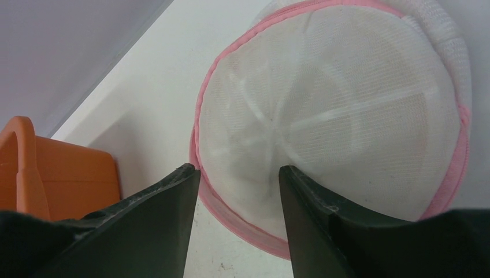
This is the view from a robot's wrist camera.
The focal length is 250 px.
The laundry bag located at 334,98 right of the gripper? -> yep
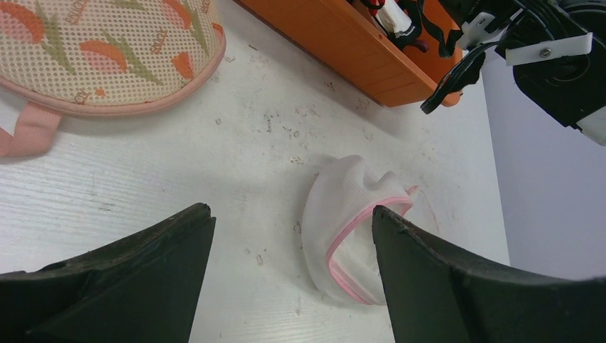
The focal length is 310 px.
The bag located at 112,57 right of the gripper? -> nope
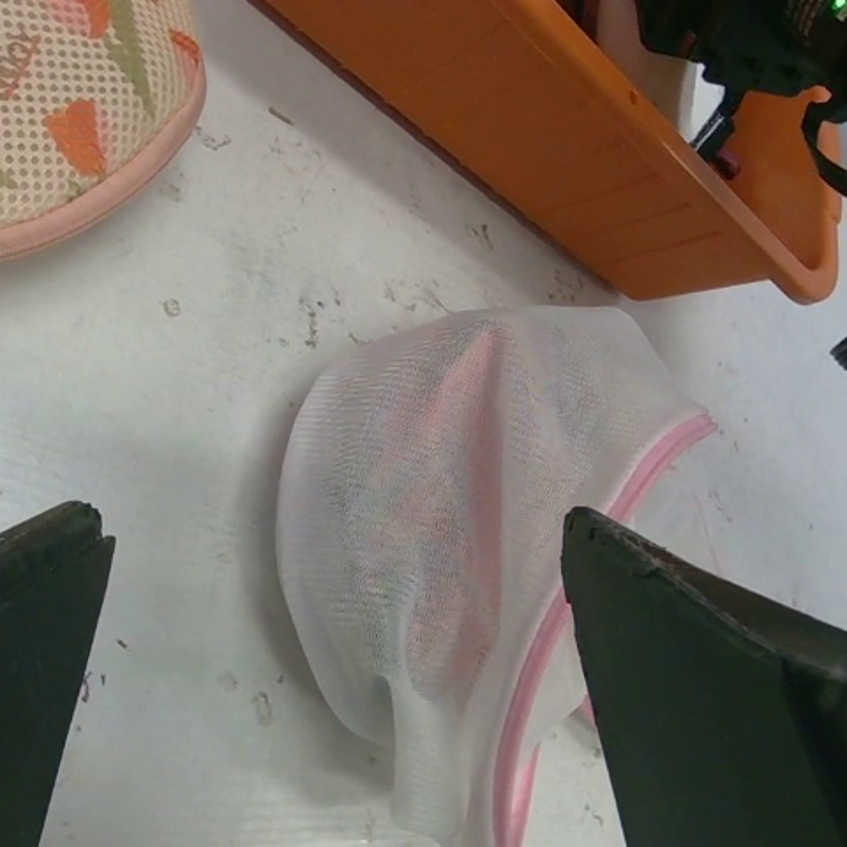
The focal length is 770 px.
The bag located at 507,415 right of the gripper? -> yep
